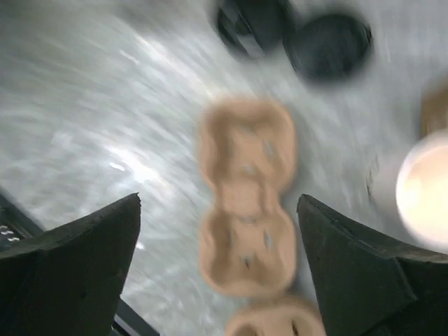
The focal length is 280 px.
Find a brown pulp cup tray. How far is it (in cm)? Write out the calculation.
Location: (245, 197)
Edges: (247, 97), (247, 295)
Size in the image = 295 - 97 = 198 px
Physical size ~ 21.4 cm
Depth = focal length * physical size / size in the image = 280 * 21.4 / 198 = 30.3 cm
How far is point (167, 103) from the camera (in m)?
0.343
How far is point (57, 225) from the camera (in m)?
0.367
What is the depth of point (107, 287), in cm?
10.7
